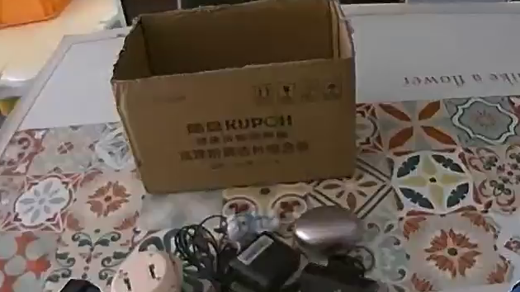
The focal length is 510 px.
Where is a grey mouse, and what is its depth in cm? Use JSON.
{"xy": [328, 231], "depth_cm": 46.4}
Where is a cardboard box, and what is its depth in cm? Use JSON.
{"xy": [222, 93], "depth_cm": 46.1}
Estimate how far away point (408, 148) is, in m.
0.58
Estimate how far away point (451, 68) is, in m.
0.71
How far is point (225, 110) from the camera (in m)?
0.47
